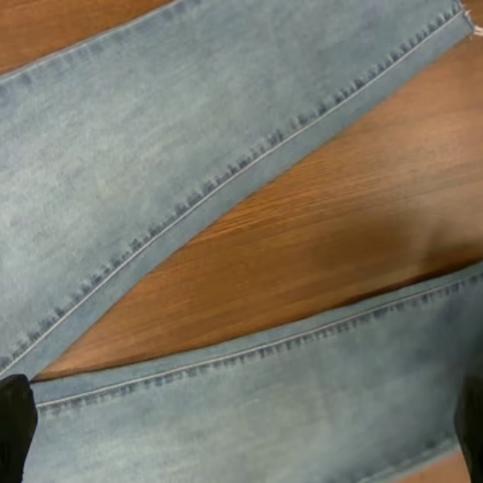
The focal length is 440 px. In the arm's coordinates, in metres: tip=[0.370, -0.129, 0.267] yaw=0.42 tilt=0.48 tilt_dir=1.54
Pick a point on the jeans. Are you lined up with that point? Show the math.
Jeans: at (14, 199)
Going straight down, the gripper lands at: (176, 273)
Error right in the picture: about -0.126 m
Error up in the picture: about 0.059 m
Picture right, in the arm's axes = (cos(yaw), sin(yaw)) = (cos(0.42), sin(0.42)) = (0.913, 0.408)
Picture up, in the arm's axes = (-sin(yaw), cos(yaw)) = (-0.408, 0.913)
Move = error right * picture right + error up * picture up = -0.126 * (0.913, 0.408) + 0.059 * (-0.408, 0.913) = (-0.139, 0.002) m
Goal = tip + move = (0.370, -0.129) + (-0.139, 0.002) = (0.231, -0.127) m
Distance to move = sqrt((-0.139)^2 + 0.002^2) = 0.139 m
Lined up (within 0.02 m)? 0.139 >= 0.02, so no
